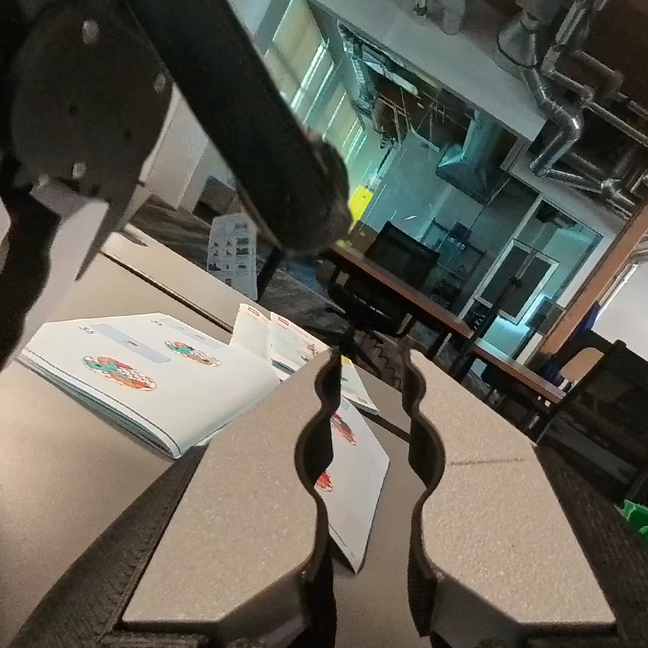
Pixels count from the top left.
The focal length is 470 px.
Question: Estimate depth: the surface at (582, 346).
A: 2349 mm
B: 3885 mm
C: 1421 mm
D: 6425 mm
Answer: A

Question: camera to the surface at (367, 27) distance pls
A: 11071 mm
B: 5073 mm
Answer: B

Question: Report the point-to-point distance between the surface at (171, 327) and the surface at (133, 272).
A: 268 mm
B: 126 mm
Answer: B

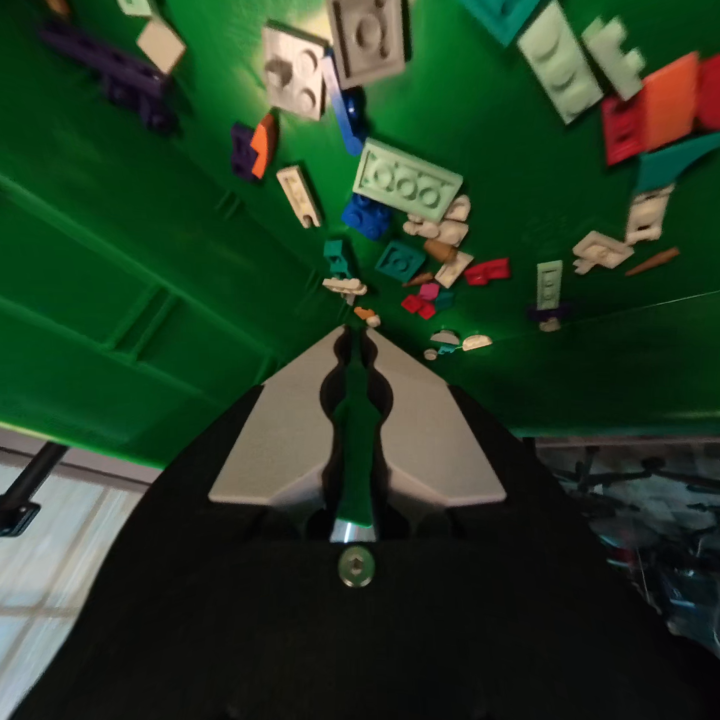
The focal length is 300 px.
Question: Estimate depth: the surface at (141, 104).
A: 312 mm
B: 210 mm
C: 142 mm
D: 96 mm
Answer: D

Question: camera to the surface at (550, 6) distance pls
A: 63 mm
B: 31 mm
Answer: A

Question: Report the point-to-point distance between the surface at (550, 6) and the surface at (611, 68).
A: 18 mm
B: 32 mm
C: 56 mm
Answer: A

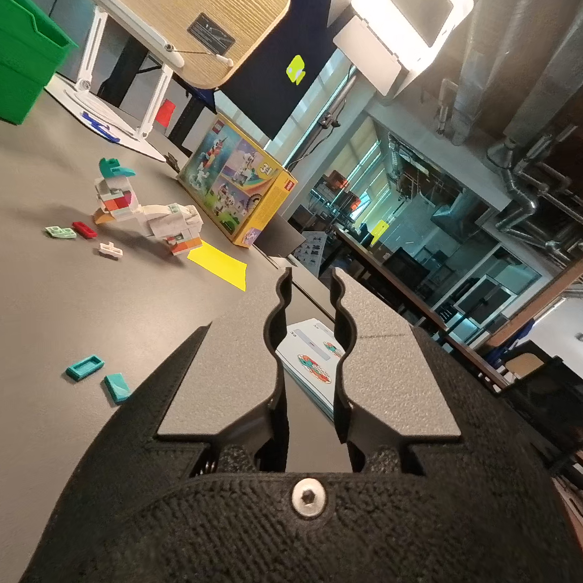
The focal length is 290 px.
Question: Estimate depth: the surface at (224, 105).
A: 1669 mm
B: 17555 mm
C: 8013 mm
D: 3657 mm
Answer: D

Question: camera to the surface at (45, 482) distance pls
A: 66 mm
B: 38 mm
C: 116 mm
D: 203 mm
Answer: C

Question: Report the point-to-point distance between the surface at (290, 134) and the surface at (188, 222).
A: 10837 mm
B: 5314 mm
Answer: B

